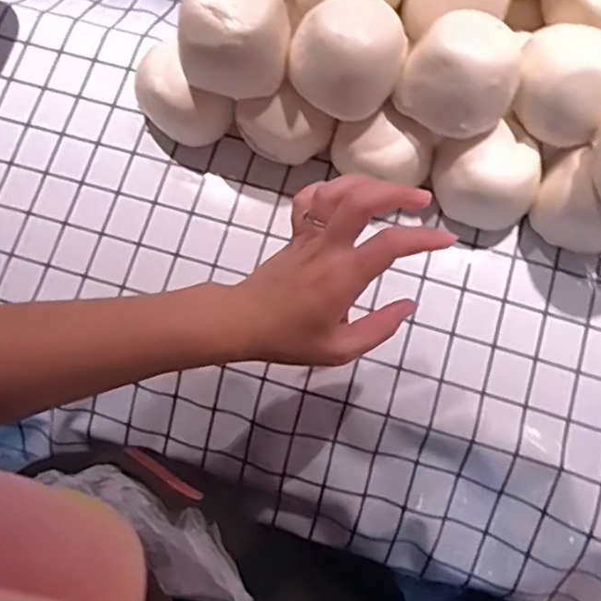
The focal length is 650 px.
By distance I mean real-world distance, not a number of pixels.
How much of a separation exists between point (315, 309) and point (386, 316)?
5.4 cm

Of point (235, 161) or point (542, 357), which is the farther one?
point (235, 161)

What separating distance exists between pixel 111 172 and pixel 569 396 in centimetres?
45.3

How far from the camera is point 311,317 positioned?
0.40m

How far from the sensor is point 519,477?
53.1cm

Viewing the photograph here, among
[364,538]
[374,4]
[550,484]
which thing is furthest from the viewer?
[364,538]

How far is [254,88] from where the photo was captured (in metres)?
0.52

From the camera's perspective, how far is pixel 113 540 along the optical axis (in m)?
0.29

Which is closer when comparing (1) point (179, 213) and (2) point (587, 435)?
(2) point (587, 435)

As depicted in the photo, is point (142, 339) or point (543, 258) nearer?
point (142, 339)

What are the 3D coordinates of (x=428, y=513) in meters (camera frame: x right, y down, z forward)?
(0.110, 0.181, 0.563)

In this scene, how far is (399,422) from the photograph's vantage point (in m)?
0.54

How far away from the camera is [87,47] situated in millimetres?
637

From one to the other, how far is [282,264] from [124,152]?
268mm

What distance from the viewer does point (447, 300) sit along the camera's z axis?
0.56 metres

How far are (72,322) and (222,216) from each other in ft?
0.74

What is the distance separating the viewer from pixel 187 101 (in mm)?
550

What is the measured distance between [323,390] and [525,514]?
19.2 cm

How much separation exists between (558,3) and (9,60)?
1.725ft

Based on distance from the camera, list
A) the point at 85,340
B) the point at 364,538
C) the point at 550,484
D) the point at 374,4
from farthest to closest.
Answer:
the point at 364,538
the point at 550,484
the point at 374,4
the point at 85,340

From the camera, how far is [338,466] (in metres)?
0.57

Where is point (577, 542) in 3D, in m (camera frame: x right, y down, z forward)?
(0.220, 0.190, 0.521)

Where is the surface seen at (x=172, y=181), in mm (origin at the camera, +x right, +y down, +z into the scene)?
(-119, -112, 601)
